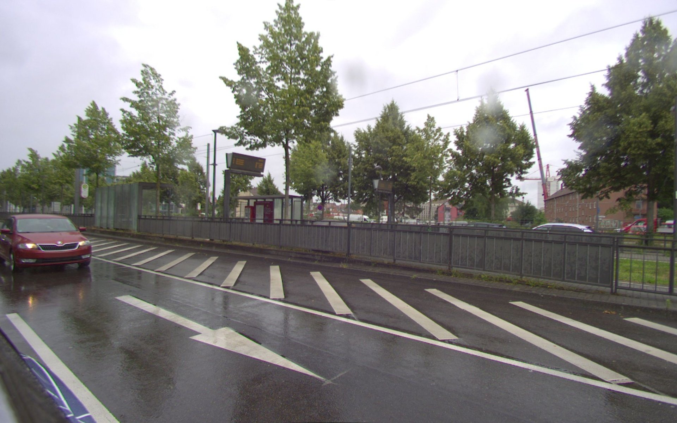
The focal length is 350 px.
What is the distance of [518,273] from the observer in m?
6.84

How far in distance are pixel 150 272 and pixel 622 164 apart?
29054mm

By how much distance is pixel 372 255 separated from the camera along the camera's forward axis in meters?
9.04

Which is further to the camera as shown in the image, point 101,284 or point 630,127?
point 630,127

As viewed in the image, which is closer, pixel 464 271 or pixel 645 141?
pixel 464 271

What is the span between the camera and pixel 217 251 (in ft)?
42.6

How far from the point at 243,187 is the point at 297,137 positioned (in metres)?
22.8

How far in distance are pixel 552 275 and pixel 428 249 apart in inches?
97.6

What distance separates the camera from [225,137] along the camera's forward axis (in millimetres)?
12587

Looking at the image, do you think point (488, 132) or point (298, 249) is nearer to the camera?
point (298, 249)

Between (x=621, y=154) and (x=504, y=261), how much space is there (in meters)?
23.6

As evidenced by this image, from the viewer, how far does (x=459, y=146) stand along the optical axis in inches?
1176

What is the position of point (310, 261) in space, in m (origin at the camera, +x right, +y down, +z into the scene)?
(-0.67, 1.43, 10.15)

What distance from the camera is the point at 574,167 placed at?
26.1 metres

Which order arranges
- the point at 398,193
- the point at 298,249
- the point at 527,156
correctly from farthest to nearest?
1. the point at 398,193
2. the point at 527,156
3. the point at 298,249

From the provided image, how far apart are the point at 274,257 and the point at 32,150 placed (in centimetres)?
4099

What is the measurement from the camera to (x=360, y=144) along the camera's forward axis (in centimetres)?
3426

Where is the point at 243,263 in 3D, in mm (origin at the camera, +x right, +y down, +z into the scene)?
(-2712, 1560, 10685)

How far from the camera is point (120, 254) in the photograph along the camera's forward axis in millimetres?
13110

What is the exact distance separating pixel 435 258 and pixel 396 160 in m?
25.1

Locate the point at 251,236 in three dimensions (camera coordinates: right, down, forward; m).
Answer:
(-2.89, 0.91, 12.48)

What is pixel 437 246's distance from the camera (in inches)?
313

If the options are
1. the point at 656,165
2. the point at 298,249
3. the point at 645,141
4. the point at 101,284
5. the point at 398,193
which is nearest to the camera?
the point at 101,284
